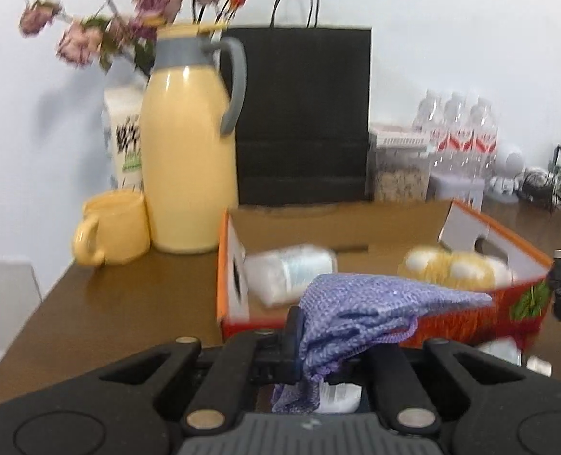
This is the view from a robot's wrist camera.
Input: Looking at this photo, is the yellow mug located at (115, 225) farther from the camera than the orange cardboard box located at (498, 319)?
Options: No | Yes
Output: Yes
Input: For this image, determine the depth of the yellow jug located at (187, 155).
Options: 17.6 inches | 27.9 inches
Output: 17.6 inches
Input: what is distance of the black paper bag located at (303, 112) to the camera
Options: 22.7 inches | 10.7 inches | 102.5 inches | 48.2 inches
Output: 22.7 inches
Input: What is the Euclidean distance between the point at (248, 91) and the orange cardboard box located at (498, 319)?
Options: 12.2 inches | 19.4 inches
Output: 19.4 inches
Input: In this image, which is closer: the point at (248, 91) or the point at (539, 110)?
Options: the point at (248, 91) | the point at (539, 110)
Output: the point at (248, 91)
Input: Which one is more distant from the lens: the point at (130, 67) or the point at (190, 333)?
Options: the point at (130, 67) | the point at (190, 333)
Output: the point at (130, 67)
Input: closest to cam between the point at (291, 282) and the point at (62, 68)?
Options: the point at (62, 68) | the point at (291, 282)
Output: the point at (291, 282)
